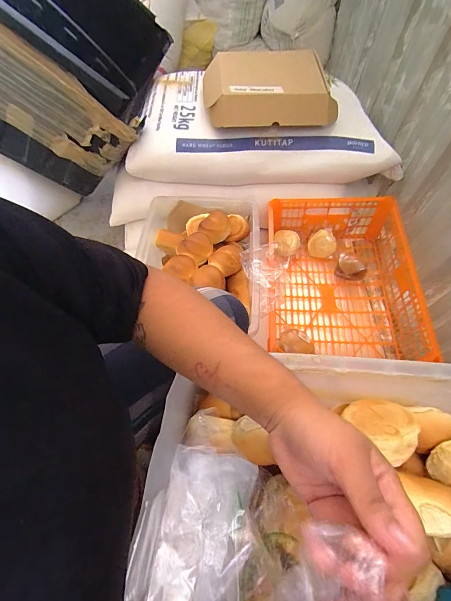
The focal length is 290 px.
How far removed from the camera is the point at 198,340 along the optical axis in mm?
256

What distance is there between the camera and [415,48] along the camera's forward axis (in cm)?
73.7

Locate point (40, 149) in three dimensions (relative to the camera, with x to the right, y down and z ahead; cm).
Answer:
(-47.4, -38.8, 75.4)

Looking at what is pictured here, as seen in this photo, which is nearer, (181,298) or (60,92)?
(181,298)

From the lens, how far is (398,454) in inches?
12.26

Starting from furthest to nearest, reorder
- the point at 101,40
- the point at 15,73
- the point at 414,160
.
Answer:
the point at 101,40, the point at 414,160, the point at 15,73

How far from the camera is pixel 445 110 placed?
632 mm

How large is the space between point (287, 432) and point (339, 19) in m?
1.604

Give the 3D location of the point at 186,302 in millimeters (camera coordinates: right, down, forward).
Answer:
(-37, 2, 275)

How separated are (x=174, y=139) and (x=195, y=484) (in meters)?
0.763

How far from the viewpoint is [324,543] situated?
163 mm

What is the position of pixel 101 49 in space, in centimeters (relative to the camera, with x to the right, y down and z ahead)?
(-38.5, -78.1, 91.4)

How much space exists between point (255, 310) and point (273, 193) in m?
0.406

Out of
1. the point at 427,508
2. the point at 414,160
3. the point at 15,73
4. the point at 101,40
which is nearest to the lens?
the point at 427,508

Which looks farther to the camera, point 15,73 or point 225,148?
point 225,148

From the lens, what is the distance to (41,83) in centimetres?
60.8

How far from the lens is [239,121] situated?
0.726m

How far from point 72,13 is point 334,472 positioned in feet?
4.171

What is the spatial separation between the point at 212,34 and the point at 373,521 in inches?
64.64

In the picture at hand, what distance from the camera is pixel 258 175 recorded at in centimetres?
79.3

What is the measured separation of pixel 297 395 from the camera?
8.82 inches

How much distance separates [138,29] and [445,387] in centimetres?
118.7

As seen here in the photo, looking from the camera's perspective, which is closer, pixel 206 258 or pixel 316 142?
pixel 206 258
